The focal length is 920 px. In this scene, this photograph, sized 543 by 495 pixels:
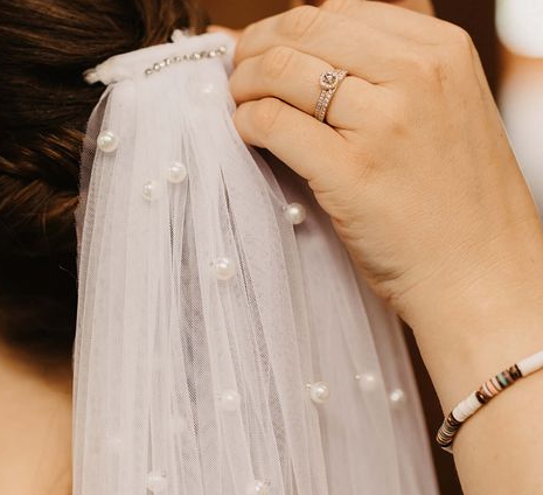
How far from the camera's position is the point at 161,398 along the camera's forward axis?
2.51ft

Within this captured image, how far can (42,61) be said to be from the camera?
0.82 metres

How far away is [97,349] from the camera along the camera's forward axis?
0.77m

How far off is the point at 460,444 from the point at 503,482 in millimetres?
47

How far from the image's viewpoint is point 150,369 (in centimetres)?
76

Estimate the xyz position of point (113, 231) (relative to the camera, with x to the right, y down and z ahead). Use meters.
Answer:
(-0.13, -0.01, 0.77)

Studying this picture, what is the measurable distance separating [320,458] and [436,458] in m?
2.07

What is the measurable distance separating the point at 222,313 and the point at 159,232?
86mm

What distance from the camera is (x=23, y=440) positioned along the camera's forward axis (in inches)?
36.6

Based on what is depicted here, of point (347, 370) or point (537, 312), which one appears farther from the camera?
point (347, 370)

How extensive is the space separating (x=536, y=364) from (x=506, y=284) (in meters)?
0.07

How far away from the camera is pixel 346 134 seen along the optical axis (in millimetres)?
724

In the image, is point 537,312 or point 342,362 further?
point 342,362

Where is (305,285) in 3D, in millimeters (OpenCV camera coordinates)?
(31, 34, 846)

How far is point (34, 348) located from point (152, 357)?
20cm

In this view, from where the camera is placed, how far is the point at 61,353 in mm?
917

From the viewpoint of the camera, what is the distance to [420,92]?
721 mm

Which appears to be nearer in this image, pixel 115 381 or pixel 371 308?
pixel 115 381

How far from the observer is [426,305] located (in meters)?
0.75

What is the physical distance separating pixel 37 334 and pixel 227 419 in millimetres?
242

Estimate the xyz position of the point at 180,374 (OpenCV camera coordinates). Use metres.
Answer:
(-0.08, 0.10, 0.77)
